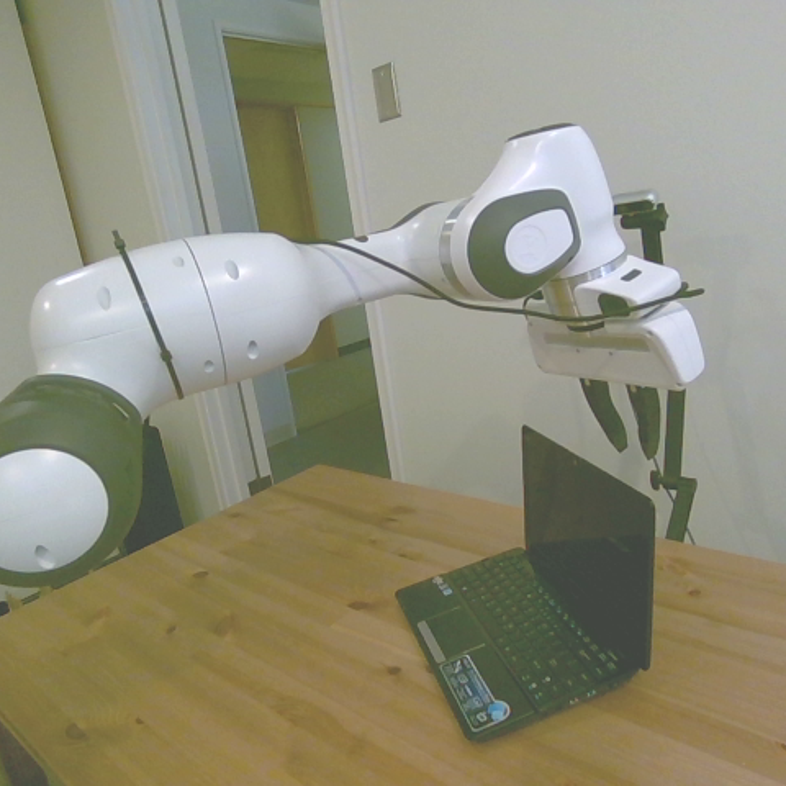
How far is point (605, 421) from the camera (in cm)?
69.7
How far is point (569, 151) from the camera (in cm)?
54.5
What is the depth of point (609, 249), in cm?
57.8
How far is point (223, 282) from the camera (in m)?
0.42
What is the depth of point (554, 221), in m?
0.53
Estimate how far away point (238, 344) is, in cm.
43.0
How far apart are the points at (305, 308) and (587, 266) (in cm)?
26.7
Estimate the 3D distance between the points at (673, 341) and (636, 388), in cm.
8.6
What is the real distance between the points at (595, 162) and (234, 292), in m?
0.34
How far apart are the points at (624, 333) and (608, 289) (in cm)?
5.2
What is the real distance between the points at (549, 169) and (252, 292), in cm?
27.8
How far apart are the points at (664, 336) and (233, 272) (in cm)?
36.0
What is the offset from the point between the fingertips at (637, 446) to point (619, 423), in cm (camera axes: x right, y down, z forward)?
-1.5, -2.4, 1.4
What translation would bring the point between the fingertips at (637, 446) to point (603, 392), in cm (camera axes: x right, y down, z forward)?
-3.9, -5.8, -0.5
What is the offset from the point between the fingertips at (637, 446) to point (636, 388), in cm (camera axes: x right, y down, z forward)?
-2.3, -6.2, -6.1
